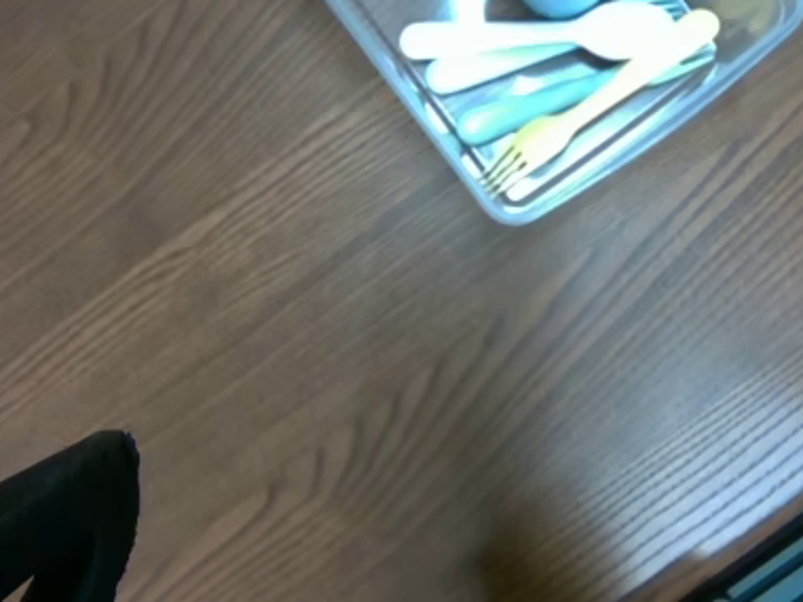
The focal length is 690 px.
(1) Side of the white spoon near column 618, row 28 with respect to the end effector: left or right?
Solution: I'd say right.
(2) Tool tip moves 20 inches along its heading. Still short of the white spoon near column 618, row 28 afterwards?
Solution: no
